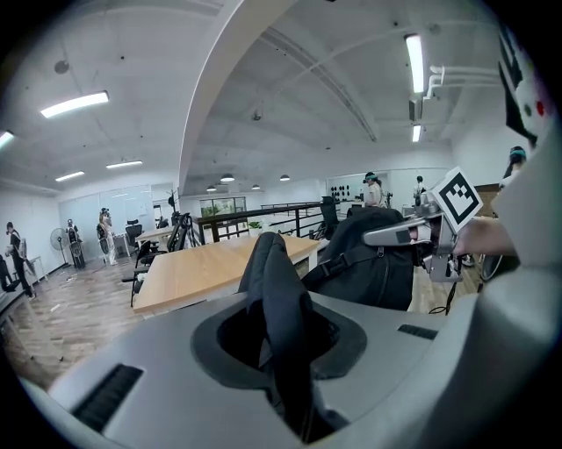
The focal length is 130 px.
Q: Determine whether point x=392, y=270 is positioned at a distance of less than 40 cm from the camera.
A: yes
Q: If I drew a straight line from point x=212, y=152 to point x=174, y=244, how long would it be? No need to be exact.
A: 447 cm
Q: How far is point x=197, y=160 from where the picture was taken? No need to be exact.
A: 517 cm
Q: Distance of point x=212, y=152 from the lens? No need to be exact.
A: 477 cm
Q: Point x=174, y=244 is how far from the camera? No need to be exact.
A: 200 cm
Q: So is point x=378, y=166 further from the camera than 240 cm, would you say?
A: yes
